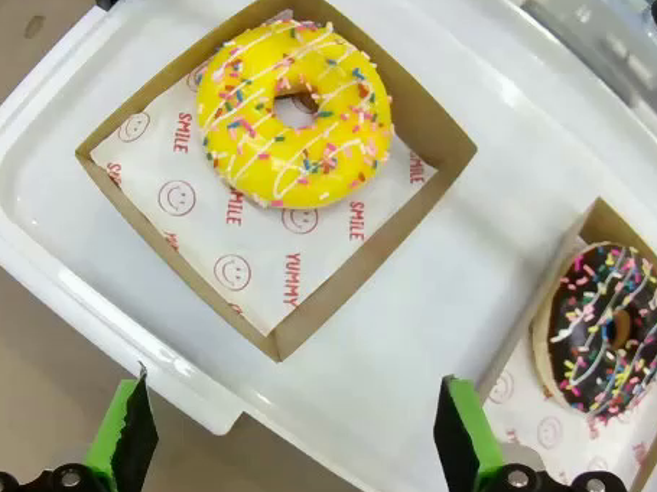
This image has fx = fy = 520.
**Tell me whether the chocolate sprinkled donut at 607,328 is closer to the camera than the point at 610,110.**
yes

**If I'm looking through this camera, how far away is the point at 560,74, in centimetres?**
30.6 cm

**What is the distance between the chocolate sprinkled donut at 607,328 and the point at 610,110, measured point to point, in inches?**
6.0 in

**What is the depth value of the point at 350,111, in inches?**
9.2 in

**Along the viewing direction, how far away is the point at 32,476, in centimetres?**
21.0 cm

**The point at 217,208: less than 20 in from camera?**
yes

